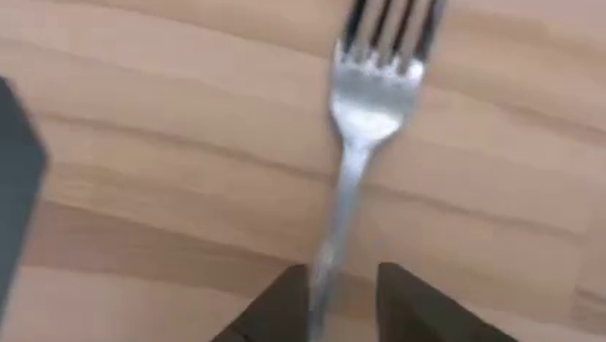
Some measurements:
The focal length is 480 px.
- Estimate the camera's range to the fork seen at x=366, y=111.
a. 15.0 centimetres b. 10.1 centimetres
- a.
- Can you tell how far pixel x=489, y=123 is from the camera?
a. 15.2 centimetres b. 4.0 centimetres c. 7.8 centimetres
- a.
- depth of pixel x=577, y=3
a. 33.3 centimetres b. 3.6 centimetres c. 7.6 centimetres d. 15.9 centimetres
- d.
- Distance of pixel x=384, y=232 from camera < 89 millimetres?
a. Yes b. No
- b.
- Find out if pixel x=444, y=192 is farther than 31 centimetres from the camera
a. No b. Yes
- a.
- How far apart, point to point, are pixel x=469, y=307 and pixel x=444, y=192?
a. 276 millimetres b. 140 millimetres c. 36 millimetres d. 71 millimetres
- c.
